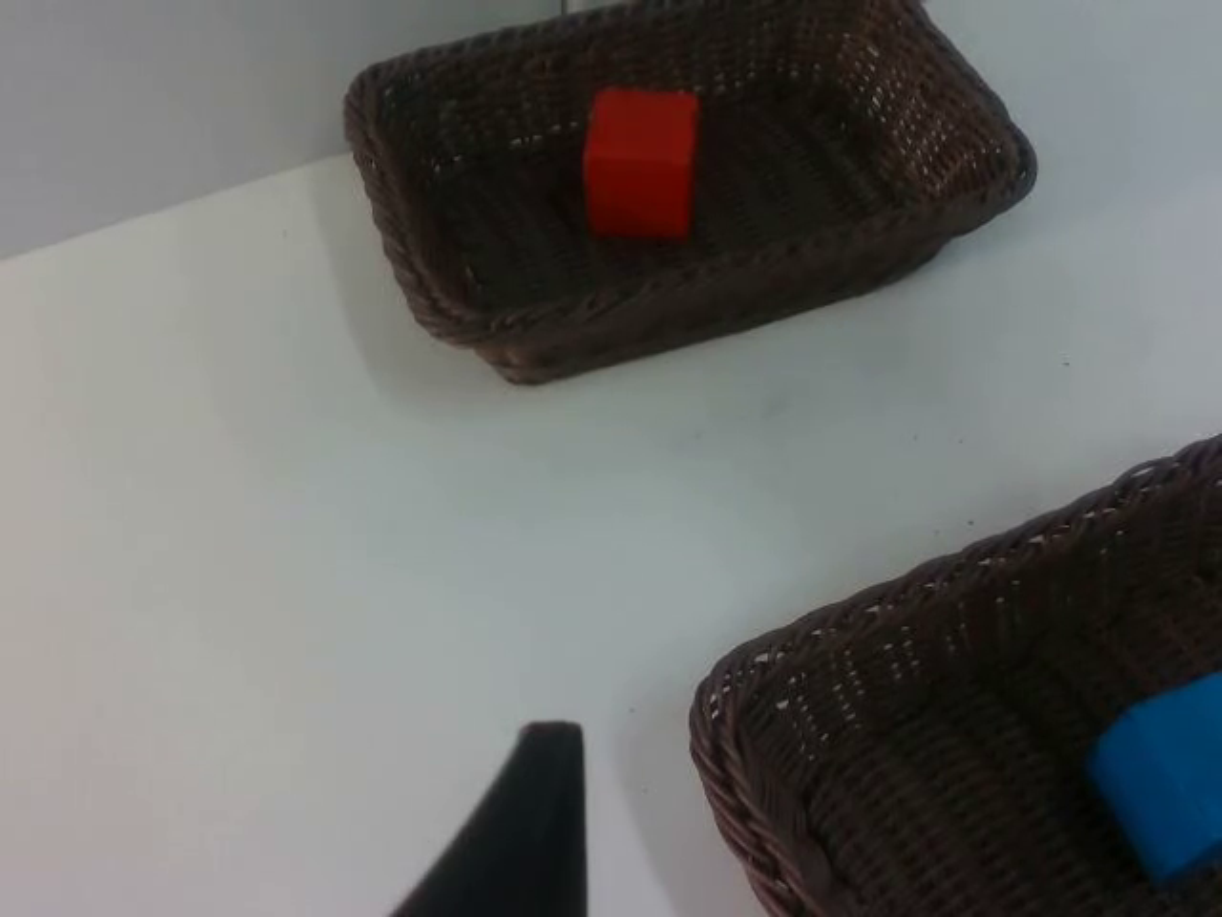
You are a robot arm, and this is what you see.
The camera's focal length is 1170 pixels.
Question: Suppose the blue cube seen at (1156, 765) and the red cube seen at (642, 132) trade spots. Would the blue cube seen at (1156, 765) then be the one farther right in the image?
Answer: no

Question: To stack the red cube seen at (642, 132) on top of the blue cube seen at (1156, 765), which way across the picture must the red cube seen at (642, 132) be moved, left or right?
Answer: right

